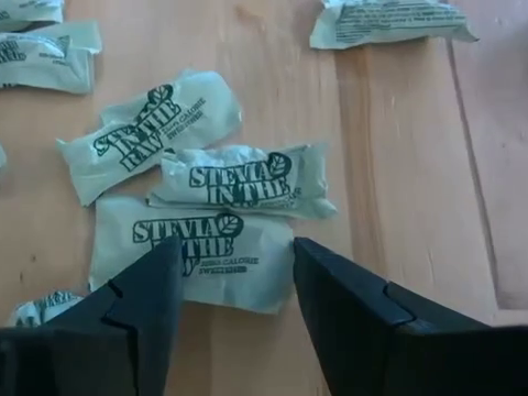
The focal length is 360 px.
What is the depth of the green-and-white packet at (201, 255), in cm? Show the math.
Actual size ≈ 6.0 cm
Edge pixels: (94, 241), (292, 267)
Apparent size = √((292 - 94)² + (267 - 241)²) = 200 px
Distance from the camera = focal length × actual size / apparent size = 360 × 6.0 / 200 = 10.8 cm
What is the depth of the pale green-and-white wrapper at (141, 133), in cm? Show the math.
Actual size ≈ 5.8 cm
Edge pixels: (69, 170), (230, 90)
Apparent size = √((230 - 69)² + (170 - 90)²) = 180 px
Distance from the camera = focal length × actual size / apparent size = 360 × 5.8 / 180 = 11.6 cm
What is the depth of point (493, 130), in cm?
12.4
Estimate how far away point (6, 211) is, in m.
0.113
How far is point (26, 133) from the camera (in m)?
0.120
